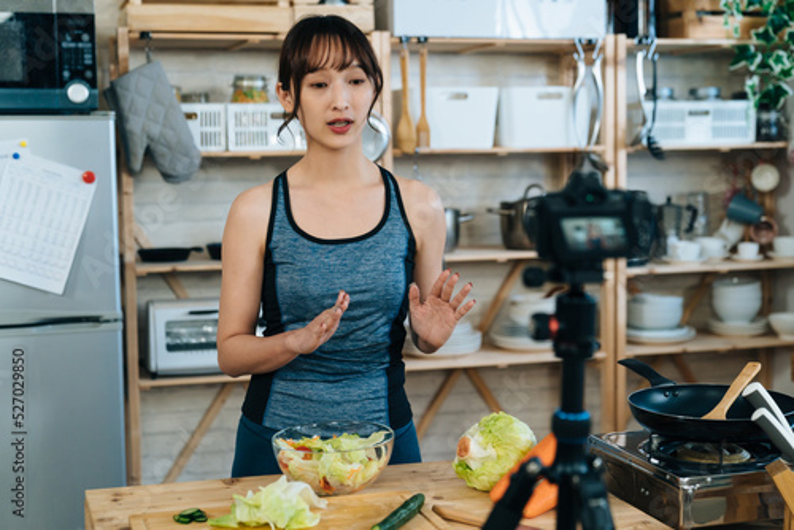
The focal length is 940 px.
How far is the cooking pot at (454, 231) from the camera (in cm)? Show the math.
Edge pixels: (450, 207), (451, 251)
True size ~ 16.9 cm
Apparent size = sqrt((451 - 450)**2 + (251 - 207)**2) = 44 px
Depth = focal length * true size / apparent size = 940 * 16.9 / 44 = 361.0 cm
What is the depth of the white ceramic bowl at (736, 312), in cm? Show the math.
Edge pixels: (712, 307), (760, 307)
True size ~ 20.7 cm
Apparent size = 760 - 712 = 48 px
Depth = focal length * true size / apparent size = 940 * 20.7 / 48 = 405.4 cm
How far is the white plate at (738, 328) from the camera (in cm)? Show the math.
Edge pixels: (708, 327), (768, 326)
True size ~ 25.6 cm
Apparent size = sqrt((768 - 708)**2 + (327 - 326)**2) = 60 px
Depth = focal length * true size / apparent size = 940 * 25.6 / 60 = 401.1 cm
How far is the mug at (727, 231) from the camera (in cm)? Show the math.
Edge pixels: (742, 223), (726, 248)
True size ~ 12.5 cm
Apparent size = sqrt((742 - 726)**2 + (248 - 223)**2) = 30 px
Depth = focal length * true size / apparent size = 940 * 12.5 / 30 = 391.7 cm
